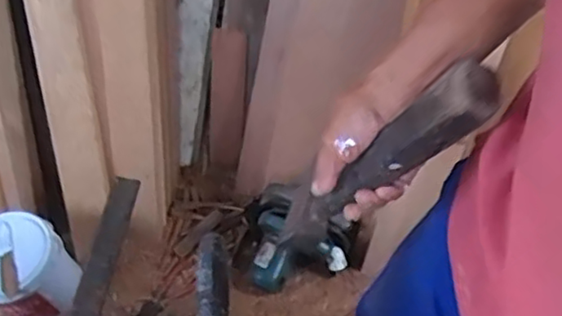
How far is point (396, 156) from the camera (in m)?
0.57
